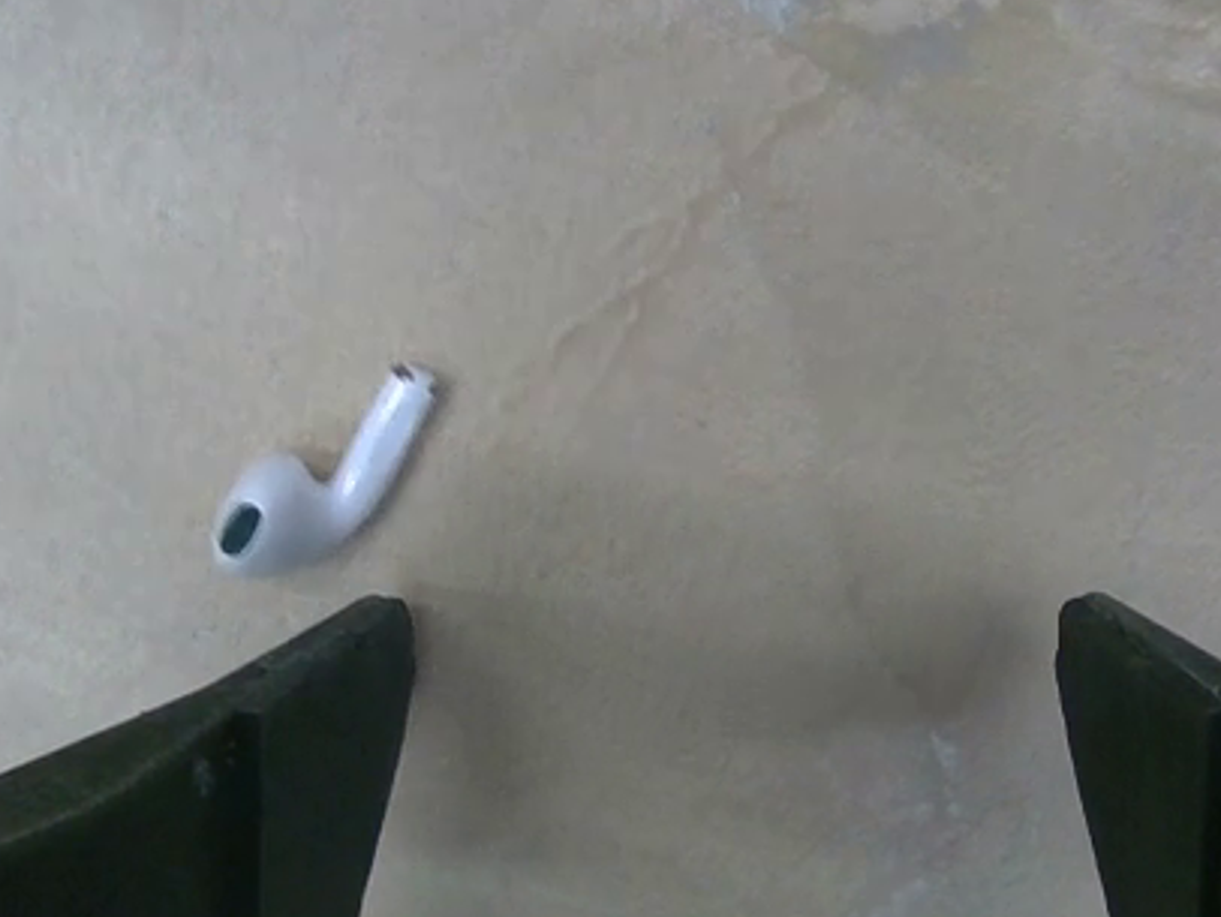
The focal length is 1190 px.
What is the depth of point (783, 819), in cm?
16.6
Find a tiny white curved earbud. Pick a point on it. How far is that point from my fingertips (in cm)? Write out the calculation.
Where the fingertips would meet: at (732, 622), depth ≈ 15.0 cm
Tiny white curved earbud: at (278, 524), depth ≈ 15.0 cm
Forward = object depth − fingertip depth = 15.0 − 15.0 = 0.0 cm
Right of the fingertips ≈ -5.8 cm
Down from the fingertips ≈ -1.2 cm
Total distance = √(forward² + right² + down²) = √(0.0² + (-5.8)² + (-1.2)²) = 5.9 cm
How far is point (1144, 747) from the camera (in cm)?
11.9
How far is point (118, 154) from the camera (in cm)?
13.9
